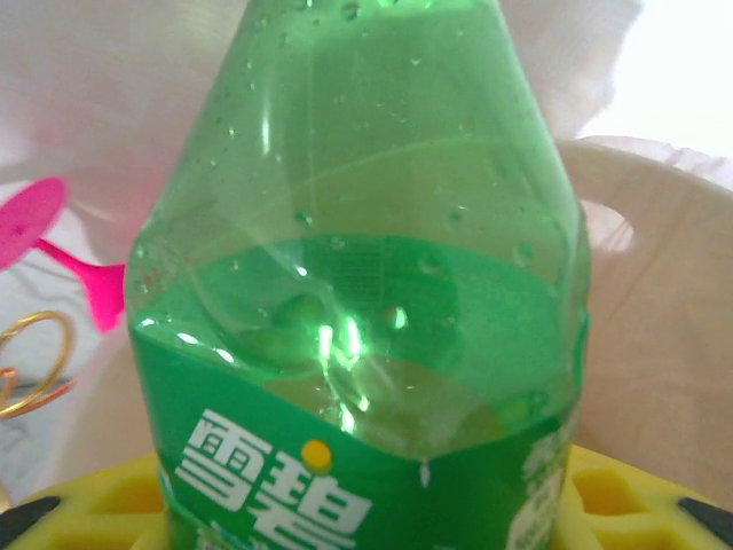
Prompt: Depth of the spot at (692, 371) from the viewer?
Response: ~17.6 cm

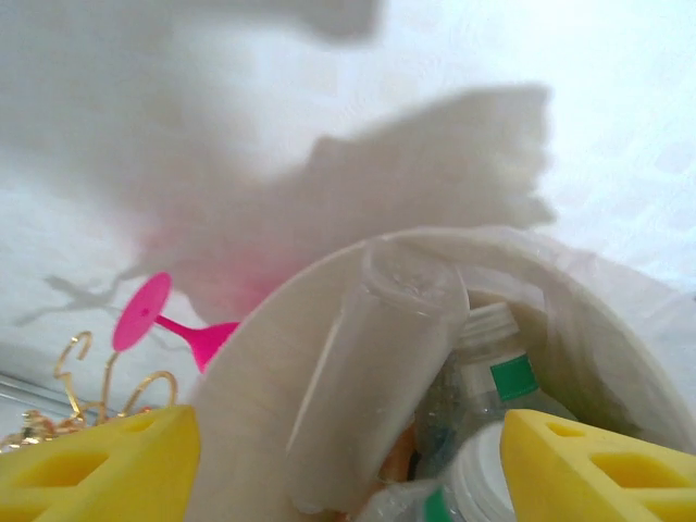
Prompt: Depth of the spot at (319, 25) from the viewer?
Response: ~22.0 cm

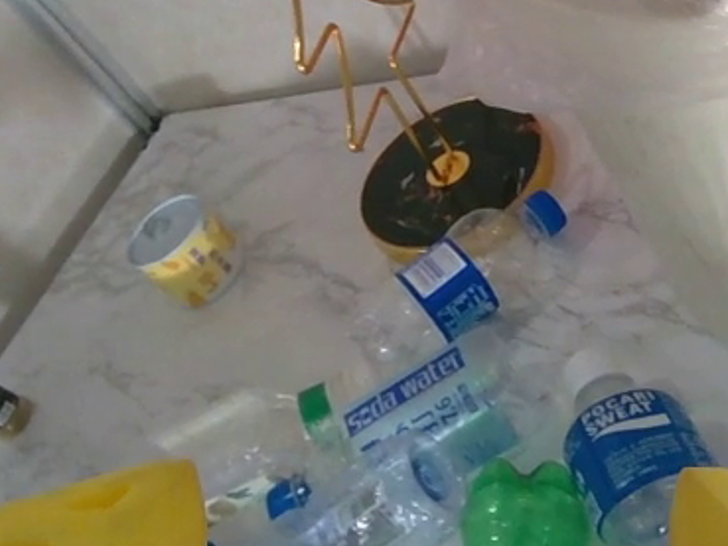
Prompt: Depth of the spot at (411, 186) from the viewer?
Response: ~59.0 cm

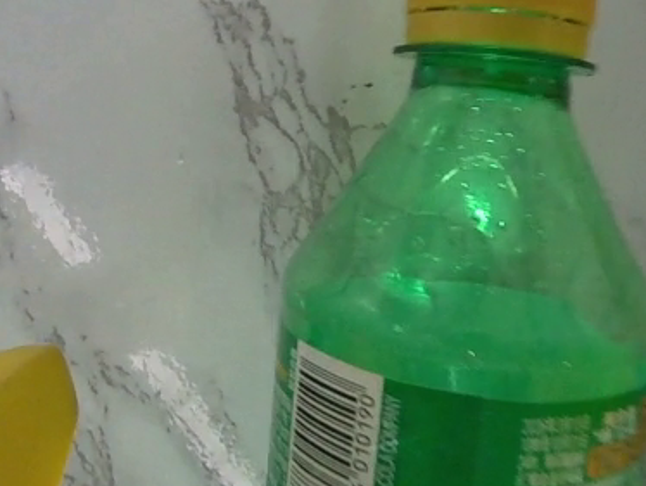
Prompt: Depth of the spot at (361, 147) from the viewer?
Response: ~13.8 cm

